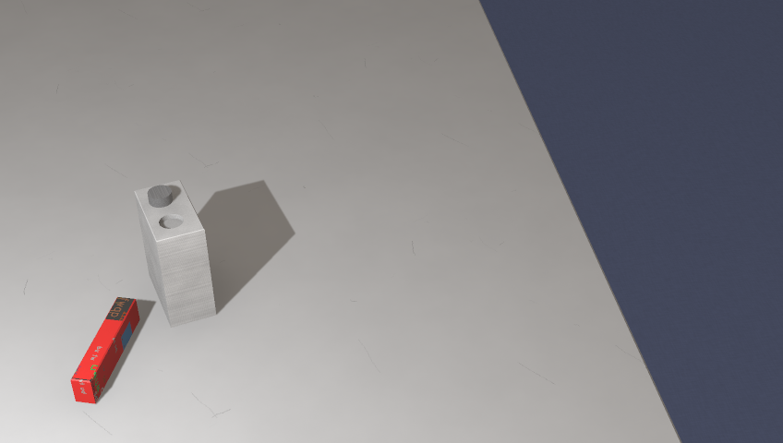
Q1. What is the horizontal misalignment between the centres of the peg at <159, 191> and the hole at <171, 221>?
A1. 2.7 centimetres

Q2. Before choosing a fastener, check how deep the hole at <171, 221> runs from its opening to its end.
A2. 0.4 centimetres

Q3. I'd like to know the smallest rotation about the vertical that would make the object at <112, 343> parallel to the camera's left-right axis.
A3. 80 degrees

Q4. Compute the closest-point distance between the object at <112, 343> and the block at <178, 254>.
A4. 1.8 centimetres

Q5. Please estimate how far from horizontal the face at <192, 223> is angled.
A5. 0 degrees

